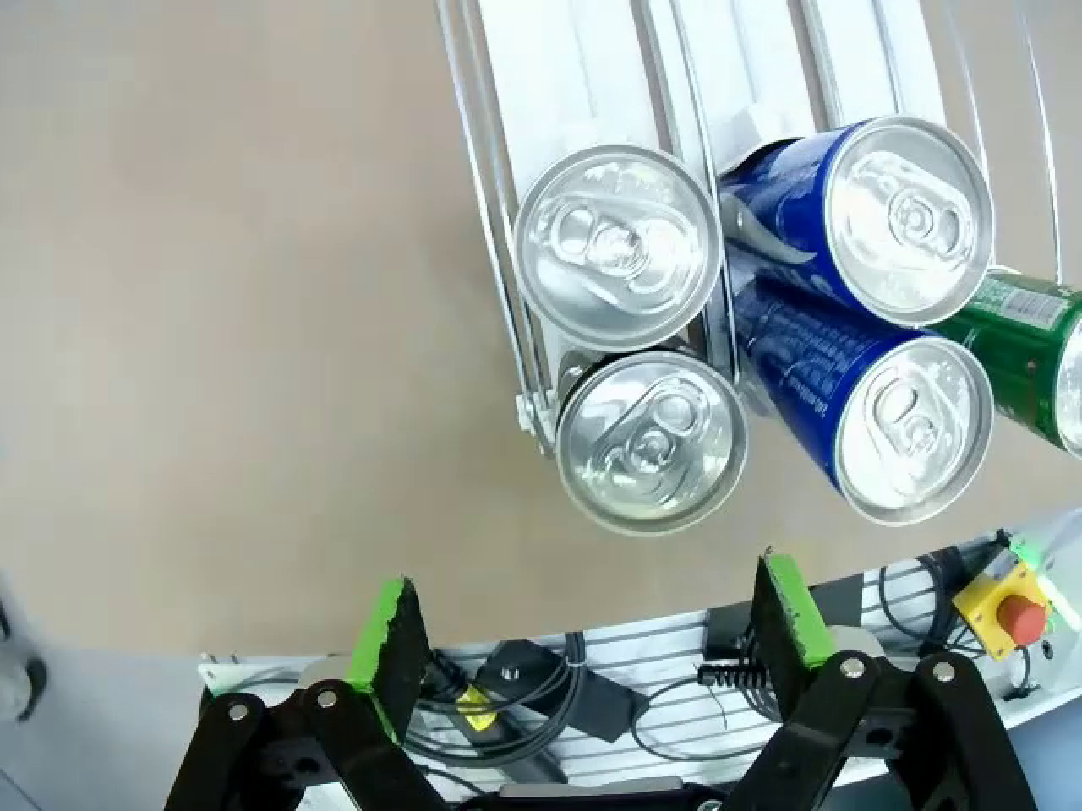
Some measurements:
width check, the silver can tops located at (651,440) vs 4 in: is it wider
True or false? False.
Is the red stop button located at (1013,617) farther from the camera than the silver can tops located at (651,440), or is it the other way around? red stop button
